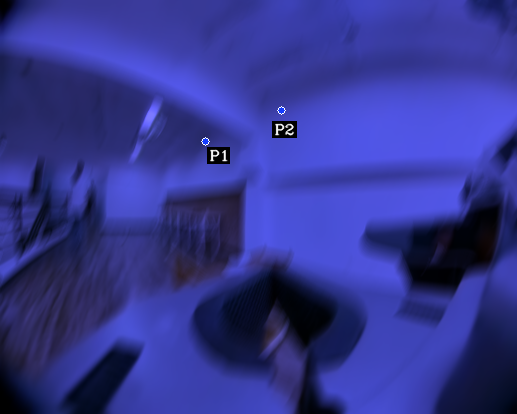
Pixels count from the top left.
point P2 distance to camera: 6.3 feet
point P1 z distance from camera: 11.2 feet
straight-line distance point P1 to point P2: 7.6 feet
